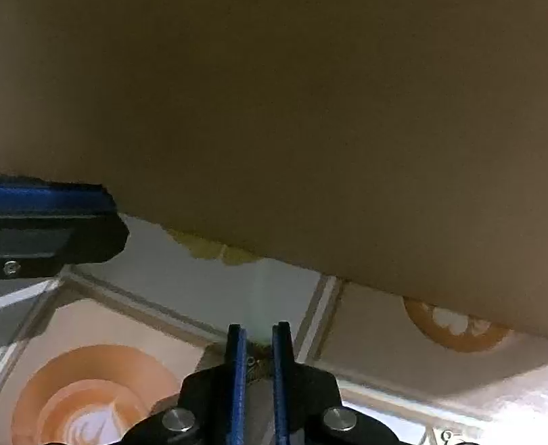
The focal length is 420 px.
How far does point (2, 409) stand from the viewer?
11.4 centimetres

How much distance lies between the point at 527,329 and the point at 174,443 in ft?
0.393

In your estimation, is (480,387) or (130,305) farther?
(130,305)

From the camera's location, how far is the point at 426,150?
85mm

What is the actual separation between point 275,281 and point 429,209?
64 millimetres

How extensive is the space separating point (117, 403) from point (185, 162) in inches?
3.11

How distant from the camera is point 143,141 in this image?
0.396 feet

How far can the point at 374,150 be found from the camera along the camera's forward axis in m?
0.091

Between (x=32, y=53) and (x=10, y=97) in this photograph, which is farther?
(x=10, y=97)

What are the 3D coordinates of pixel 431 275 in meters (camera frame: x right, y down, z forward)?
(0.048, 0.016, 0.120)

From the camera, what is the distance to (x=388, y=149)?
3.51 inches

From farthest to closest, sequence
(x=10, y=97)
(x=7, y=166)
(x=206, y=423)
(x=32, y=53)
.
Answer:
(x=7, y=166) → (x=10, y=97) → (x=32, y=53) → (x=206, y=423)

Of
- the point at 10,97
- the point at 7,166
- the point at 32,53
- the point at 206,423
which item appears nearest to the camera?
the point at 206,423

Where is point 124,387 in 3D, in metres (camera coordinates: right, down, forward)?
(-0.048, 0.053, 0.120)

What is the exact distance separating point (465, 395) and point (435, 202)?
0.065 m

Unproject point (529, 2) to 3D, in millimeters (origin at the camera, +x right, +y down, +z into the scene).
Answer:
(41, -36, 51)

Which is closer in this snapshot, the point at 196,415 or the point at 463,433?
the point at 196,415

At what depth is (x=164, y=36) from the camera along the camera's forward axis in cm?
8.5

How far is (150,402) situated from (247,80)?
0.097m

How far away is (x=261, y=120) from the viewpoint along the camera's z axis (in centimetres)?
9.7

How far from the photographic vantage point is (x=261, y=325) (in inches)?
5.23

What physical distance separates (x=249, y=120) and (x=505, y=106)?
58 mm

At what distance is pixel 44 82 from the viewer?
0.373 feet
